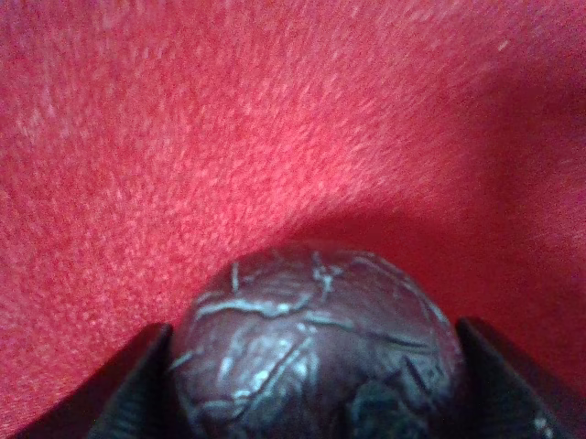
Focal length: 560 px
> What's the camera depth reading for pixel column 345, row 348?
86 mm
> When you look at this picture and think about how far things are from the camera, which would you say is nearer, pixel column 381, row 330 or pixel column 244, row 208?
Pixel column 381, row 330
> In this photo, does pixel column 409, row 368 lie less than 40 mm from the point the shot was taken from?
No
